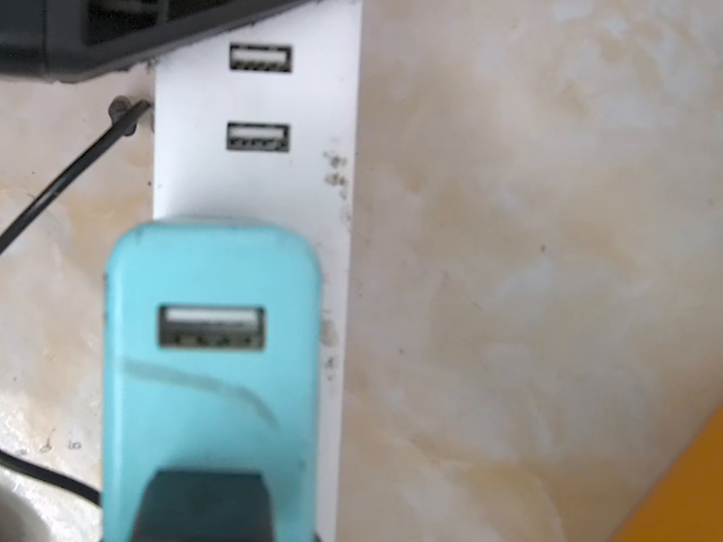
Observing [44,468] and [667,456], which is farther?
[667,456]

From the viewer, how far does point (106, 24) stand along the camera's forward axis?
81 mm

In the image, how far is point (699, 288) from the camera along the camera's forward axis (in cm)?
20.1

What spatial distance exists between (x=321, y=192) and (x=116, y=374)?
5.4cm

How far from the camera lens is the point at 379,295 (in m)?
0.186

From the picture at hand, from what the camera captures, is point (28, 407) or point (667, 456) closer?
point (28, 407)

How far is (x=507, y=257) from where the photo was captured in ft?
0.634

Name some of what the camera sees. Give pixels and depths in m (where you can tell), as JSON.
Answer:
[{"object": "black USB plug", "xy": [205, 529]}, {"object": "white power strip", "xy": [328, 121], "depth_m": 0.110}, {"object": "teal adapter", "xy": [212, 398]}]

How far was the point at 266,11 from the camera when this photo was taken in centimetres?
9.5

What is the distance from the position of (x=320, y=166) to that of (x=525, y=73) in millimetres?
112

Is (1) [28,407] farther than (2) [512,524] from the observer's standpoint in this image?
No

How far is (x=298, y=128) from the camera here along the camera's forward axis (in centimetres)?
10.8

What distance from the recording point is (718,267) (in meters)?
0.203

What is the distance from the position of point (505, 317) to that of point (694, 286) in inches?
2.14

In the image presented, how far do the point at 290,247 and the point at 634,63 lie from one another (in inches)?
6.53

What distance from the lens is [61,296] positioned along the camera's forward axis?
169 millimetres

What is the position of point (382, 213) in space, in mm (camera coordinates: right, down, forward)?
(5, -18, 188)

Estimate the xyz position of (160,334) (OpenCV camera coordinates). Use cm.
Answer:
(-2.7, 0.8, 7.3)
